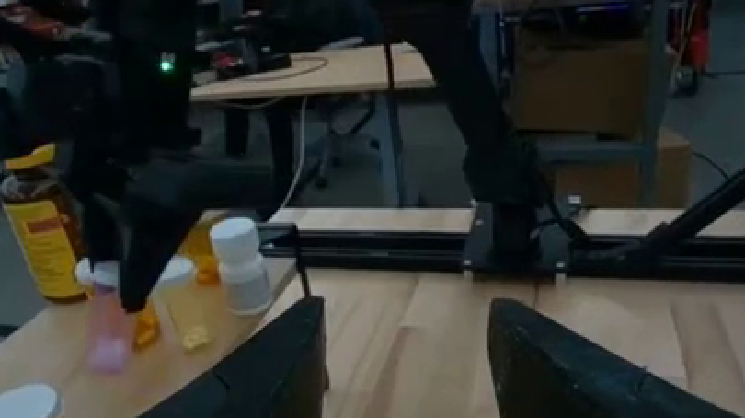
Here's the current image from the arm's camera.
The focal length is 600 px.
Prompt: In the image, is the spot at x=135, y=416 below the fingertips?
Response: Yes

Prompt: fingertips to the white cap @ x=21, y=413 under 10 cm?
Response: No

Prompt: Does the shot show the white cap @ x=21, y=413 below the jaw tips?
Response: Yes

